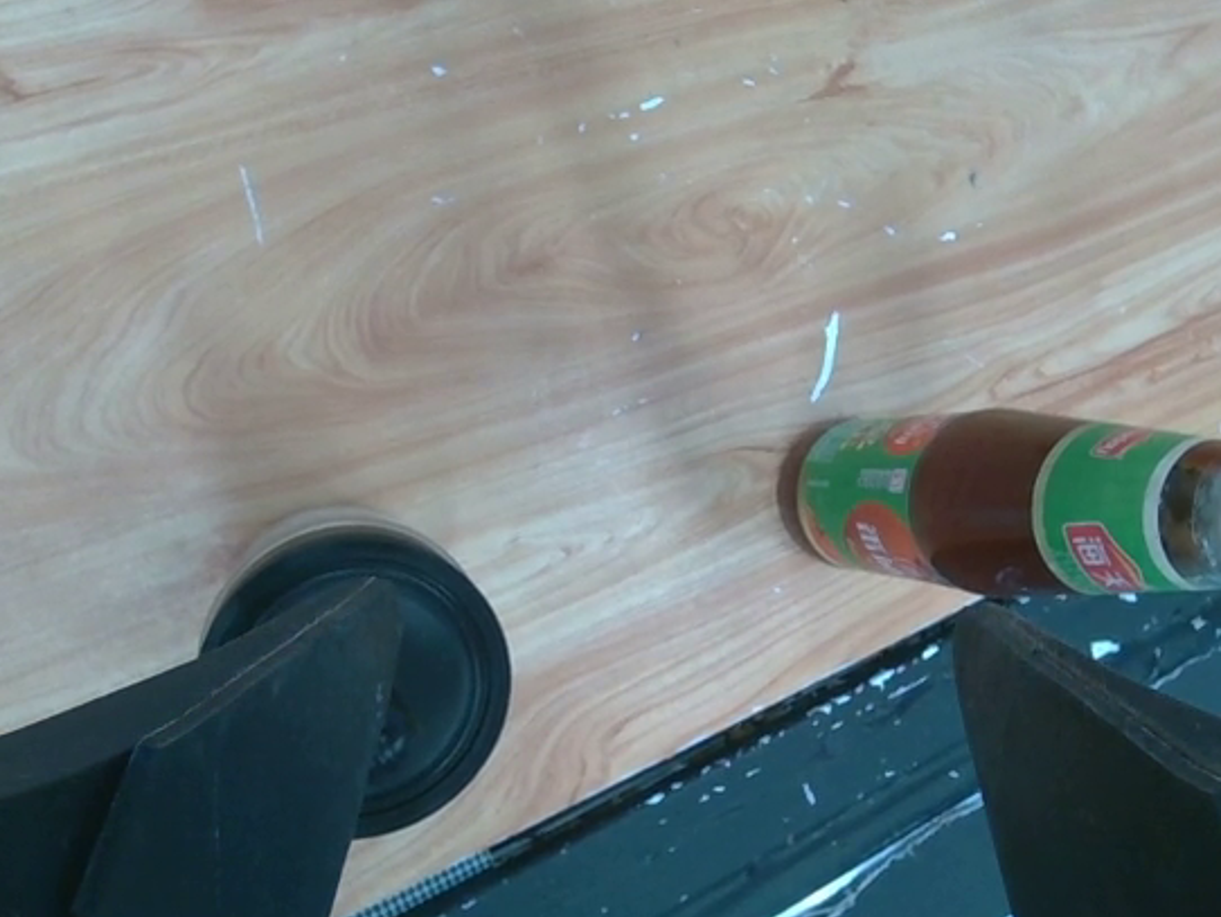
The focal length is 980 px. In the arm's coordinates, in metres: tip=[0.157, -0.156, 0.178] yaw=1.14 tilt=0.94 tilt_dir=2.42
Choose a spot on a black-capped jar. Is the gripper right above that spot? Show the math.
Black-capped jar: at (422, 663)
Spot straight below the gripper: (479, 548)
Offset right in the image ~ -0.030 m
Offset up in the image ~ -0.017 m
Image right, in the arm's axes = (cos(yaw), sin(yaw)) = (cos(1.14), sin(1.14)) = (0.418, 0.909)
Image up, in the arm's axes = (-sin(yaw), cos(yaw)) = (-0.909, 0.418)
Move = offset right * image right + offset up * image up = -0.030 * (0.418, 0.909) + (-0.017) * (-0.909, 0.418) = (0.003, -0.034) m
Goal = tip + move = (0.157, -0.156) + (0.003, -0.034) = (0.160, -0.190) m
Distance to move = sqrt(0.003**2 + (-0.034)**2) = 0.034 m
Lined up (within 0.02 m)? 0.034 >= 0.02, so no
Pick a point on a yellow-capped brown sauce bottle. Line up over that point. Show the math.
Yellow-capped brown sauce bottle: at (1055, 505)
Spot straight below the gripper: (479, 548)
Offset right in the image ~ 0.111 m
Offset up in the image ~ 0.017 m
Image right, in the arm's axes = (cos(yaw), sin(yaw)) = (cos(1.14), sin(1.14)) = (0.418, 0.909)
Image up, in the arm's axes = (-sin(yaw), cos(yaw)) = (-0.909, 0.418)
Move = offset right * image right + offset up * image up = 0.111 * (0.418, 0.909) + 0.017 * (-0.909, 0.418) = (0.031, 0.108) m
Goal = tip + move = (0.157, -0.156) + (0.031, 0.108) = (0.188, -0.048) m
Distance to move = sqrt(0.031**2 + 0.108**2) = 0.112 m
Lined up to begin with (within 0.02 m)? 0.112 >= 0.02, so no
